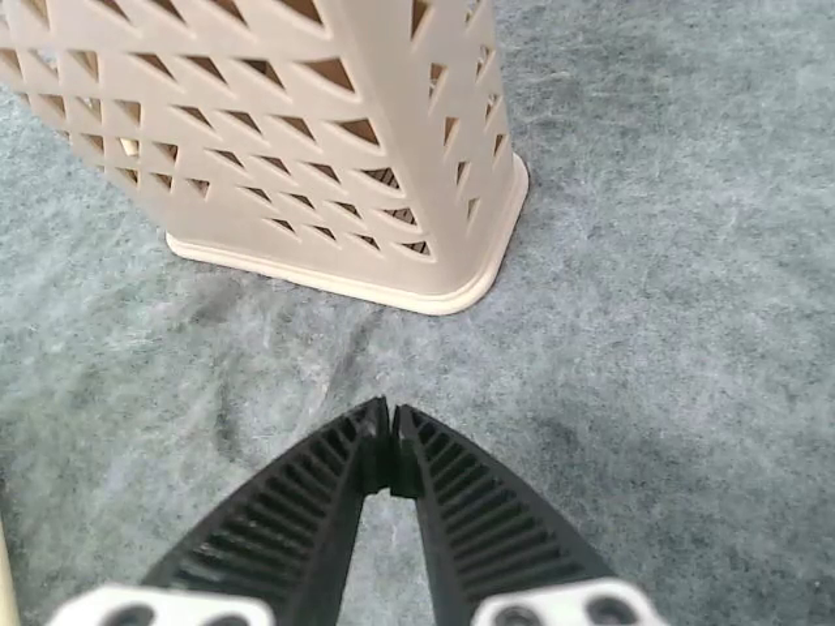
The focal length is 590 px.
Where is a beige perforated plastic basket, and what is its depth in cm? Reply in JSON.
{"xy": [308, 142], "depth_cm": 14.2}
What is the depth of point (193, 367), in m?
0.213
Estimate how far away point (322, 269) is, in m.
0.207
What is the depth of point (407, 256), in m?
0.176
